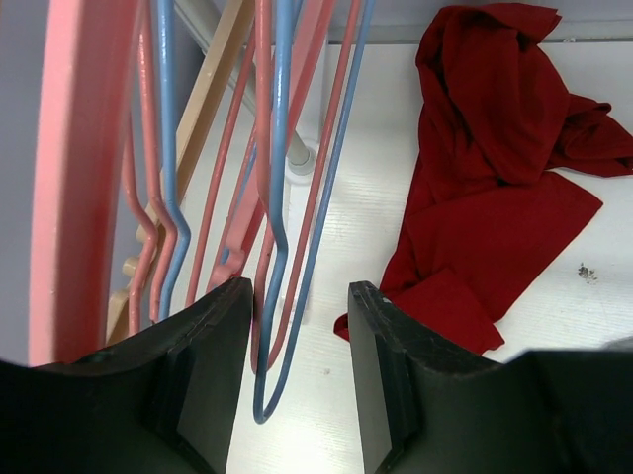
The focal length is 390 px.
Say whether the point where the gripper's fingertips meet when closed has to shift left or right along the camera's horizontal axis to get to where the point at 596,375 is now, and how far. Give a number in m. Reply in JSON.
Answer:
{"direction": "right", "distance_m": 0.030}

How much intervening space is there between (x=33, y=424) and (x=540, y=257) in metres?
0.457

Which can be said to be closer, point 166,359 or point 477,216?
point 166,359

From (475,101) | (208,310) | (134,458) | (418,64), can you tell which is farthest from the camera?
(418,64)

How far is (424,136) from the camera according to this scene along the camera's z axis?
1.420 feet

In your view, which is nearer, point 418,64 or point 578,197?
point 578,197

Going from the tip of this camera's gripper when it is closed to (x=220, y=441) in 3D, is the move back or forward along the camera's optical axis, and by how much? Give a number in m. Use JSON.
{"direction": "back", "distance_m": 0.044}

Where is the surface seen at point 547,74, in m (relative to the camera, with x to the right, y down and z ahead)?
(0.227, -0.163, 0.370)

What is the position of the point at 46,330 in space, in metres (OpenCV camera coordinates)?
(-0.052, 0.017, 0.075)

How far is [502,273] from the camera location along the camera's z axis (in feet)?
1.345

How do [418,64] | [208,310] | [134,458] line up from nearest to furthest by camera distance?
[134,458]
[208,310]
[418,64]

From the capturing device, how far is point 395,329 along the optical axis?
92 mm

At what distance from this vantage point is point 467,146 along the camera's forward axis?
15.49 inches

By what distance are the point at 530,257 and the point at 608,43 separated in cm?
25.2

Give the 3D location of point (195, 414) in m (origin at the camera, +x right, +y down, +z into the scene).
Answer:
(-0.026, 0.038, 0.084)

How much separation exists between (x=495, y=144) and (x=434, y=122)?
0.070m

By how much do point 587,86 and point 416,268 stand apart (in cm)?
27.5

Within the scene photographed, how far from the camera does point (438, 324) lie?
1.262ft

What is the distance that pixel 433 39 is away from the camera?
430mm

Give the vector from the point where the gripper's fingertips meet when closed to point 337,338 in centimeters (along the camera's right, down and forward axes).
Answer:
(3.5, 9.5, 30.4)

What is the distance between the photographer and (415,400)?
0.188ft

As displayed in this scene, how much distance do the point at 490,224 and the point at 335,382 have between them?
0.246m

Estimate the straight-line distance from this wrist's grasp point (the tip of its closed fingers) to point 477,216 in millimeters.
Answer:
317

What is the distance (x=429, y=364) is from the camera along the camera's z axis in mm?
66

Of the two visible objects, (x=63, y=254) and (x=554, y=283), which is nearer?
(x=63, y=254)

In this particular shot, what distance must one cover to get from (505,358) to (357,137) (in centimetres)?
30.3

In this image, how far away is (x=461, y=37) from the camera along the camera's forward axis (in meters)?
0.397
